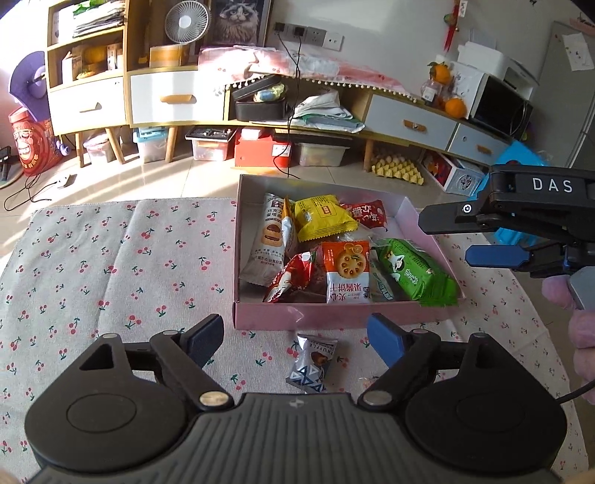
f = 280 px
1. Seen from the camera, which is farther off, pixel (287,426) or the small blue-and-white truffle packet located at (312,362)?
The small blue-and-white truffle packet located at (312,362) is the farther one.
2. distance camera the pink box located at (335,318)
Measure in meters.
Approximately 0.246 meters.
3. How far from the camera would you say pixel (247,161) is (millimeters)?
Depth: 1045 millimeters.
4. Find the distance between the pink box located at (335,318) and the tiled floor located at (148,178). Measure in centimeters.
Approximately 97.1 centimeters.
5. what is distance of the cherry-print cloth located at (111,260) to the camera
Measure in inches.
Close to 10.4 inches.
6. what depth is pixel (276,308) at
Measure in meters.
Depth: 0.220 meters.
